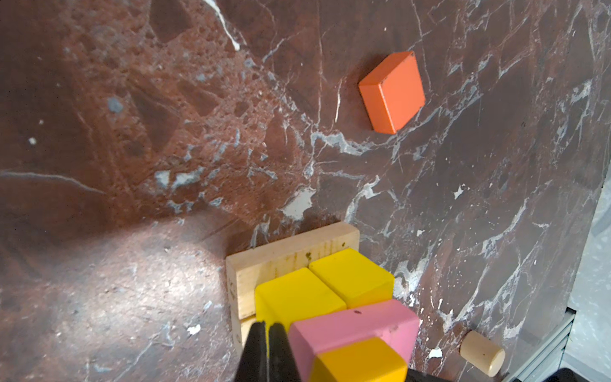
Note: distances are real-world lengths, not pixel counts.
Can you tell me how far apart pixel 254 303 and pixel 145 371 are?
0.189ft

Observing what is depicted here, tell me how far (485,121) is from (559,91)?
0.133 meters

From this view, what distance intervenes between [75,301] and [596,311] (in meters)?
0.798

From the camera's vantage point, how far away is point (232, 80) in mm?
116

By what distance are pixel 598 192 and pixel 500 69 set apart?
1.311 feet

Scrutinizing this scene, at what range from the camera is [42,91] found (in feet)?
0.264

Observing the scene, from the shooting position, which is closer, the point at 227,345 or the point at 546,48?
the point at 227,345

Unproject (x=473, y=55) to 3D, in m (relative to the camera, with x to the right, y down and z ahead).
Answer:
(0.116, -0.090, 0.212)

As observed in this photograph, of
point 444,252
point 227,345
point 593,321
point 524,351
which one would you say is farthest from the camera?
point 593,321

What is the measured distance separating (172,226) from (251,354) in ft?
0.208

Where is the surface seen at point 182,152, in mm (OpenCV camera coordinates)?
(-51, -15, 111)

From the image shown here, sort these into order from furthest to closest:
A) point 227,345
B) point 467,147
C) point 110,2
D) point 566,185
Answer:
point 566,185 > point 467,147 > point 227,345 > point 110,2

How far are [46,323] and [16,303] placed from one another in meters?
0.013

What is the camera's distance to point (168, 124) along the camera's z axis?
105 millimetres

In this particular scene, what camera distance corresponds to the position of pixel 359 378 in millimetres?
92

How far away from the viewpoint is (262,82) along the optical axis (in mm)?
124

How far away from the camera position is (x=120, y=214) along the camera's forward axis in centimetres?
10.3

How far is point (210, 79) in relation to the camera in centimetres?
11.0

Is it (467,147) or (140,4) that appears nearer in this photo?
(140,4)

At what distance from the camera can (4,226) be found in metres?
0.083

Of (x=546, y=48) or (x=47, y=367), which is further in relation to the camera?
(x=546, y=48)

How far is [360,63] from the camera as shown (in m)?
0.155

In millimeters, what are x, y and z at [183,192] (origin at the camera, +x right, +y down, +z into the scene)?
(-53, 0, 116)
